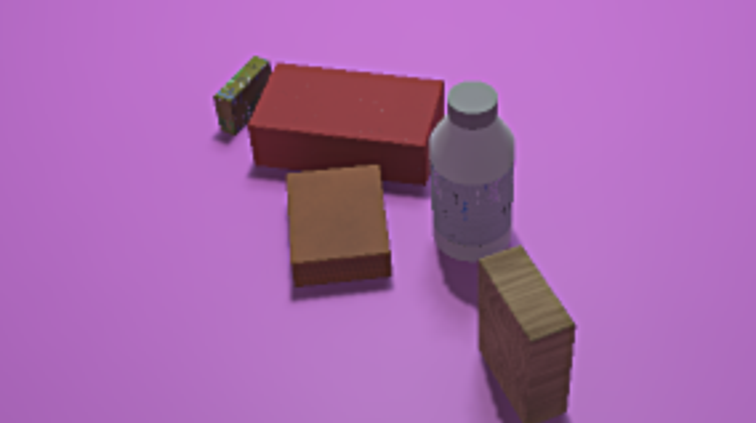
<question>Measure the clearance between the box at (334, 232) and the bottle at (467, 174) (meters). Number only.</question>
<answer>0.030</answer>
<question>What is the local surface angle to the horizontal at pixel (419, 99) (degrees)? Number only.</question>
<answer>1</answer>
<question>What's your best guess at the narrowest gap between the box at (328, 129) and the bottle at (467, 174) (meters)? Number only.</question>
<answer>0.027</answer>
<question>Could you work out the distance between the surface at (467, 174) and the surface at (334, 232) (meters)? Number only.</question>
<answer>0.101</answer>
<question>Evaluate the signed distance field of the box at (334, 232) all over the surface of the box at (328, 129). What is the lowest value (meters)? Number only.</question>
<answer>0.007</answer>
